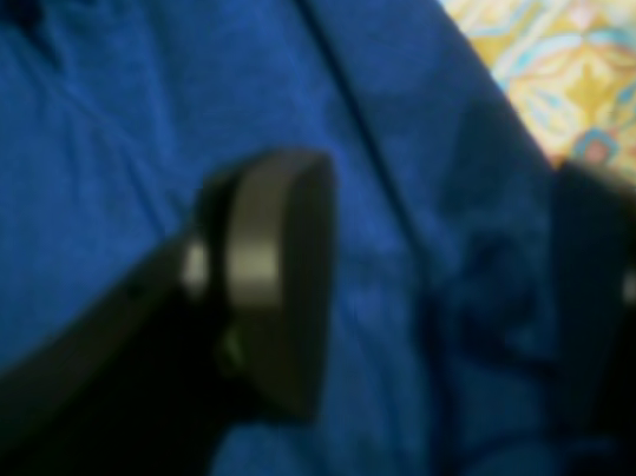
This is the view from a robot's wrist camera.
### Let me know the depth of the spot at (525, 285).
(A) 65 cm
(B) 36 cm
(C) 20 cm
(C)

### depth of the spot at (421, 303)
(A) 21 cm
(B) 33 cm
(A)

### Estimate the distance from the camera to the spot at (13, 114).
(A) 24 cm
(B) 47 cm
(A)

